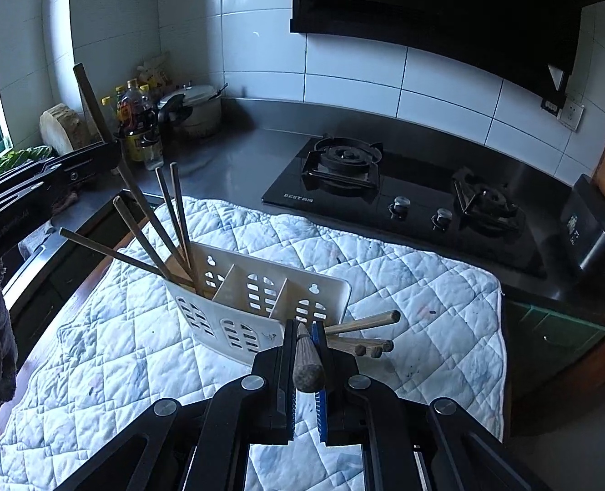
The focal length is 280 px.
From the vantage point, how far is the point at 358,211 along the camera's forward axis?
626 mm

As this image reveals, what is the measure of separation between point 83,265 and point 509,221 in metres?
1.171

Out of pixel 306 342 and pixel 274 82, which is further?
pixel 274 82

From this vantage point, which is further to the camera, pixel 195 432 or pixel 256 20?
pixel 256 20

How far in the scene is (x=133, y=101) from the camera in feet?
2.189

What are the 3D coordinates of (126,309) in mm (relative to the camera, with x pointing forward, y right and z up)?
(389, -292, -102)

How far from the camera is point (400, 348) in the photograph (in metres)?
0.361

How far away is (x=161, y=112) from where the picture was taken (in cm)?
69.3

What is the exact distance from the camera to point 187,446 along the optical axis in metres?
0.060

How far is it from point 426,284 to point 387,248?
3.94 inches

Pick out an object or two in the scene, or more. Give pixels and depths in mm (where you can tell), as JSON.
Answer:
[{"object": "white quilted cloth", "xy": [415, 295], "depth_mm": 428}, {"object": "holder", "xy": [256, 300], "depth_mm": 332}, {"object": "wooden block", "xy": [63, 127]}, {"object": "black appliance", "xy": [597, 232]}, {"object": "pot", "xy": [197, 109], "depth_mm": 818}, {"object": "black gas hob", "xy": [392, 195]}]

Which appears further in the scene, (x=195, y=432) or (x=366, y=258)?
(x=366, y=258)

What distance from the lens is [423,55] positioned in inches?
26.00

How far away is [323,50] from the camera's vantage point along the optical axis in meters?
0.757

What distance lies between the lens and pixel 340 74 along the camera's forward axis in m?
0.799

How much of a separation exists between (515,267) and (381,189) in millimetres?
395

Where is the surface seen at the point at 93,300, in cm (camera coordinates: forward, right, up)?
(39.3, -37.4, -9.3)

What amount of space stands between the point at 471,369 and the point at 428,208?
434 mm
